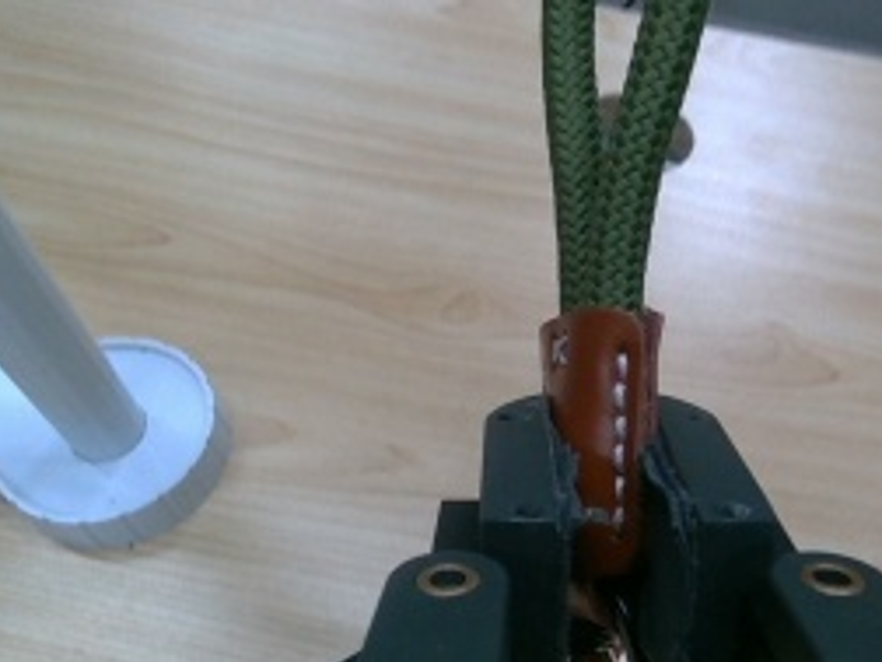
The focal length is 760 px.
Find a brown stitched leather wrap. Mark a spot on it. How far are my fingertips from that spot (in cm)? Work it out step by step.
Where the fingertips would meet: pixel (594, 464), depth ≈ 11.2 cm
Brown stitched leather wrap: pixel (600, 341), depth ≈ 9.0 cm
Forward = object depth - fingertip depth = 9.0 - 11.2 = -2.2 cm
Right of the fingertips ≈ -0.1 cm
Down from the fingertips ≈ -1.6 cm
Straight-line distance = √(forward² + right² + down²) = √((-2.2)² + (-0.1)² + (-1.6)²) = 2.7 cm
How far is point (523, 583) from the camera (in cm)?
7.6
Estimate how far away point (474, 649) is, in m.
0.062
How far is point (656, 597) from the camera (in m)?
0.085
